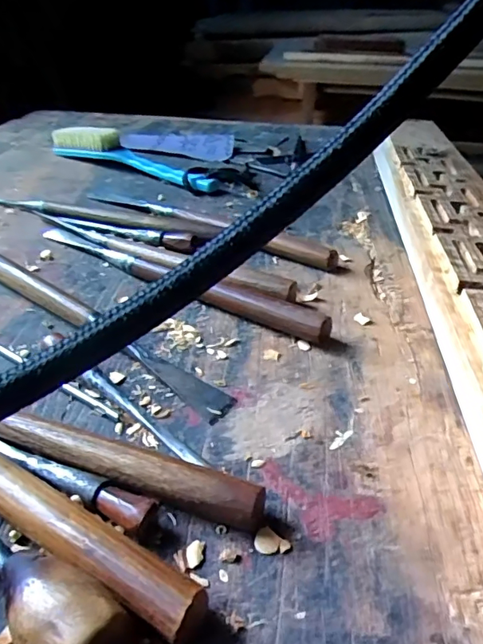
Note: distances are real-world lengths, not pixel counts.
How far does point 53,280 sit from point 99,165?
25.0 cm

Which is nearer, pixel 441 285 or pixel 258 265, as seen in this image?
pixel 441 285

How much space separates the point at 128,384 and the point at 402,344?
16.4cm

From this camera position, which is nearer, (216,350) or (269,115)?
(216,350)

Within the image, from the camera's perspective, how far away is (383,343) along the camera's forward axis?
31.0 cm

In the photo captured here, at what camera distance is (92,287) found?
0.360 m

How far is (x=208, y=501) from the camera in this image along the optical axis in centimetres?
19.9

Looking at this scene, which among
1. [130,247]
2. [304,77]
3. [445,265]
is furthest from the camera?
[304,77]

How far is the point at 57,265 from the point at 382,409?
26.1cm

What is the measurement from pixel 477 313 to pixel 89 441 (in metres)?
0.217

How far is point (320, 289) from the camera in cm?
36.0

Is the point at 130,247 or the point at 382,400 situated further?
the point at 130,247

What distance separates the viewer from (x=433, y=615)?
17.8 centimetres

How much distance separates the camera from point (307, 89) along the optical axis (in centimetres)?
239.7

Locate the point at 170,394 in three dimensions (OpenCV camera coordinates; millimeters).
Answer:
(-38, 39, 269)

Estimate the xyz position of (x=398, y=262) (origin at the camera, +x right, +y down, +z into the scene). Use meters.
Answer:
(0.124, -0.047, 0.402)

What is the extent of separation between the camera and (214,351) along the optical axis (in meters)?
0.300

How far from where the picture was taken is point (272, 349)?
302mm

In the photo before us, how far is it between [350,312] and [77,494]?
20.7cm

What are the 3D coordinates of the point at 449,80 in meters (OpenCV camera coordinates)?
(0.756, -0.877, 1.843)

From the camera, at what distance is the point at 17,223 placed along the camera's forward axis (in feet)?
1.442

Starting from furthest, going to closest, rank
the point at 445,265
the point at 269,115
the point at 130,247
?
the point at 269,115
the point at 130,247
the point at 445,265

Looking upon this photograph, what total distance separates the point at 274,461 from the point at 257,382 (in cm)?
5.5
